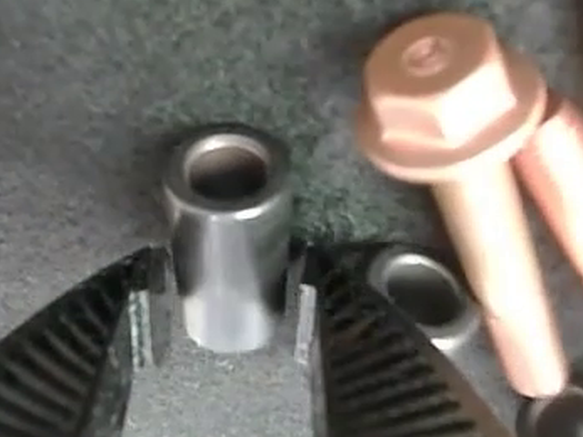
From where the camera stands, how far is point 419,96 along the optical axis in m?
0.088

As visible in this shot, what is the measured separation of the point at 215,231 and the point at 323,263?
25 millimetres

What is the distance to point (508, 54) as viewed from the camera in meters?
0.094

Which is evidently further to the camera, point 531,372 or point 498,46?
point 531,372

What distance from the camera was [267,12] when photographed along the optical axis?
0.319ft

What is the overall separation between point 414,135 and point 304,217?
0.036m

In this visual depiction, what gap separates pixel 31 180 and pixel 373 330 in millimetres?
65

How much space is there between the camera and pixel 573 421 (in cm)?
14.0

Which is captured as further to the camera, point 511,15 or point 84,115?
point 84,115

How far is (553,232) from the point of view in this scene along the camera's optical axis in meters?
0.115

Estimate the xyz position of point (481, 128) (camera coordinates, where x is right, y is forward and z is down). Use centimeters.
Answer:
(2.2, 9.2, -1.1)

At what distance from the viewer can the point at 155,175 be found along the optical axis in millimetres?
125

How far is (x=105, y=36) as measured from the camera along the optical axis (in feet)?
0.342

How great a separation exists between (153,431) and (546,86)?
137 mm

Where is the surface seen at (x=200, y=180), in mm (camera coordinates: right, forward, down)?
(-14, 113, -6)

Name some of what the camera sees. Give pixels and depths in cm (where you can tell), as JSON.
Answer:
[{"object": "copper hex-head bolt", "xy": [452, 101], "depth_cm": 8.8}, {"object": "steel sleeve", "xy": [231, 197]}]

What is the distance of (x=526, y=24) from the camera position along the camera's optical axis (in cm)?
9.3

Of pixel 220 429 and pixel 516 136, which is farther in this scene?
pixel 220 429
